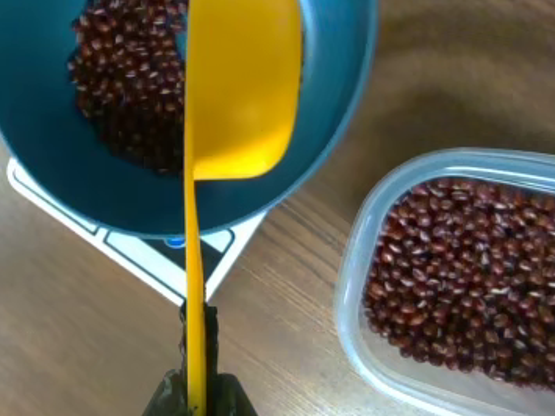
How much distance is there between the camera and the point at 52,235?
32.3 centimetres

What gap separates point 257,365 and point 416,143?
0.537 ft

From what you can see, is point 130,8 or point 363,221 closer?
point 363,221

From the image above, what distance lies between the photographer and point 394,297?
0.259 meters

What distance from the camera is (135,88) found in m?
0.255

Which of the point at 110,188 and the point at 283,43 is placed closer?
the point at 283,43

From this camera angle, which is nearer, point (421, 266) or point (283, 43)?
point (283, 43)

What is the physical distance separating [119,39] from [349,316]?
17.6cm

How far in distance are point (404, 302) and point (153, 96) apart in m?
0.162

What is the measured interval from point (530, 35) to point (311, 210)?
5.61 inches

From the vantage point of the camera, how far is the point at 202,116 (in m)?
0.124

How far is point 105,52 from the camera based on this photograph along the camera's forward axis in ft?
0.829

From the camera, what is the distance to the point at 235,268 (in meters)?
0.312

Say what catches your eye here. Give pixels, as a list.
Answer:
- clear plastic container [526,412]

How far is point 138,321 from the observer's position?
326 mm

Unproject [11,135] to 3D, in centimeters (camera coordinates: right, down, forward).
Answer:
(-11.9, -3.3, 21.3)

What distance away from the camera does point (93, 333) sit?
0.331m

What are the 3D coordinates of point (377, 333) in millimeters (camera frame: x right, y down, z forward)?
(49, 63, 263)
